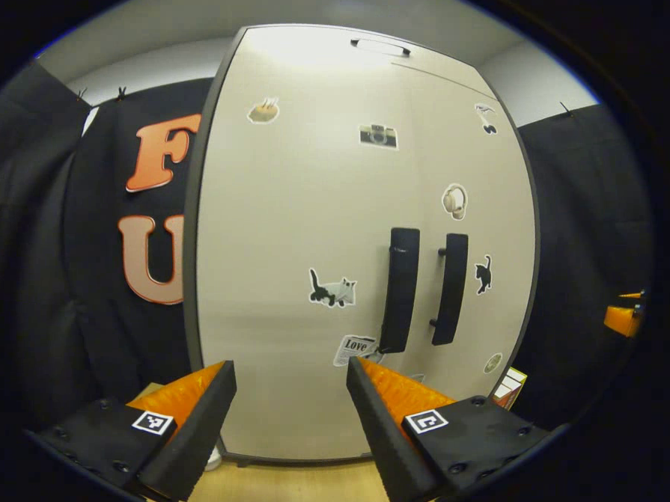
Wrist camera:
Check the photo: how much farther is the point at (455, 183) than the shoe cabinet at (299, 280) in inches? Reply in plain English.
By about 1.6 inches.
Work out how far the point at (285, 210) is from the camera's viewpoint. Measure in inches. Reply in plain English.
Approximately 9.0 inches.
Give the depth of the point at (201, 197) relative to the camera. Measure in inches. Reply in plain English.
8.4 inches or so.
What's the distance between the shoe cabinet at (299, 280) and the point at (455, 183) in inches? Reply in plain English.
Straight line: 9.3 inches.
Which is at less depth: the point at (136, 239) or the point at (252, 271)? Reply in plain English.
The point at (252, 271) is in front.
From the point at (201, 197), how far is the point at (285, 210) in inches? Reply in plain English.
I get 3.6 inches.
